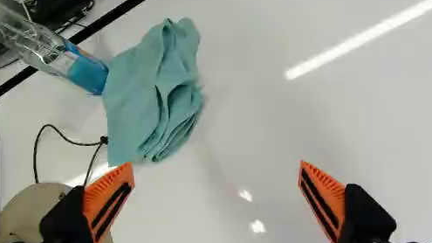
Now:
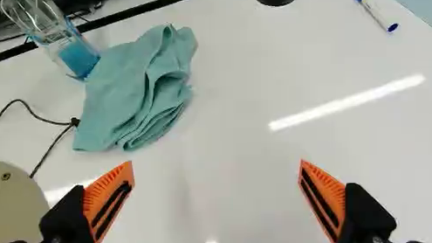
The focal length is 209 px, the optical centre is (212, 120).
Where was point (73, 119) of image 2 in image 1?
[102, 137]
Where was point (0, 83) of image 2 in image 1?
[26, 108]
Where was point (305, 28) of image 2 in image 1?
out of view
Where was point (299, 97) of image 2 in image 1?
[314, 84]
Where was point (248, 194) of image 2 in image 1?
[272, 191]
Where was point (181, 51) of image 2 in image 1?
[185, 49]
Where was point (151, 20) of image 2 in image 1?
[148, 13]
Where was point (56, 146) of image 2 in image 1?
[94, 165]
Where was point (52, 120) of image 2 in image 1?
[84, 142]
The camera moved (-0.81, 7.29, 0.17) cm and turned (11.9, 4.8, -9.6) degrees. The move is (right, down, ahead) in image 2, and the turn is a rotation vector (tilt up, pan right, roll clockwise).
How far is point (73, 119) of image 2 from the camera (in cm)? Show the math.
Same point in image 1: (102, 137)
Lens distortion: small
Corrected for the turn = (102, 137) rotated by (-11.9, -4.8, 9.6) degrees = (69, 162)
Parallax in y = 162 - 119 = 43 px
Pixels from centre = 162 - 120 = 42 px
Depth = (focal length × move down - pixels from centre × move ahead) / parallax = (209 × 7.29 - 42 × 0.17) / 43 = (1523.61 - 7.14) / 43 = 1516.47 / 43 = 35.3 cm
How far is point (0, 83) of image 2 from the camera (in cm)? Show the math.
Same point in image 1: (26, 108)
Lens distortion: too large to triangulate
Depth by eye ≈ 44.7 cm
